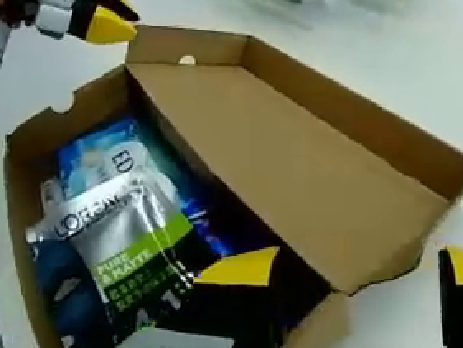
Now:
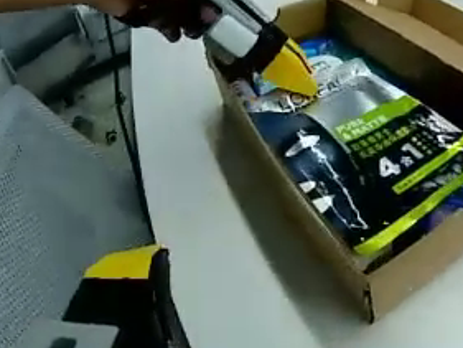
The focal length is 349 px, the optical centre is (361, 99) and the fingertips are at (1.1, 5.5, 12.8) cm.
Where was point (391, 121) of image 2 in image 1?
[154, 257]
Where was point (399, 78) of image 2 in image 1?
[192, 177]
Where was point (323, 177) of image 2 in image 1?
[81, 332]
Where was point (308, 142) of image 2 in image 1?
[69, 287]
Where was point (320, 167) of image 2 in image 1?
[78, 319]
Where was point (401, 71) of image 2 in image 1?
[195, 167]
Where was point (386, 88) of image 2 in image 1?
[159, 207]
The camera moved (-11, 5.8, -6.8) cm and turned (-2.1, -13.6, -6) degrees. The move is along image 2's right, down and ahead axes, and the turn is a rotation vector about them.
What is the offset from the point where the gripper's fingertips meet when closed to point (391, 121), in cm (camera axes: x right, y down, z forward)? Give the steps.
Same point in image 1: (154, 257)
Lens distortion: too large to triangulate
Depth: about 26.0 cm
Right of the camera = (x - centre x) * depth / focal length = (391 - 361) * 26.0 / 349 = 2.2 cm
Down from the camera = (y - centre y) * depth / focal length = (121 - 99) * 26.0 / 349 = 1.6 cm
Offset = (right, down, depth) - fingertips = (2.2, 1.6, 26.0) - (1.1, 5.5, 12.8) = (1.1, -3.9, 13.2) cm
If I closed now, would that point be between the fingertips? no
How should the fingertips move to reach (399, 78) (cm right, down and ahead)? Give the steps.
Same point in image 1: (192, 177)
Lens distortion: too large to triangulate
Depth: about 32.9 cm
Right of the camera = (x - centre x) * depth / focal length = (399 - 361) * 32.9 / 349 = 3.6 cm
Down from the camera = (y - centre y) * depth / focal length = (78 - 99) * 32.9 / 349 = -2.0 cm
Offset = (right, down, depth) - fingertips = (3.6, -2.0, 32.9) - (1.1, 5.5, 12.8) = (2.5, -7.5, 20.1) cm
If I closed now, would that point be between the fingertips? no
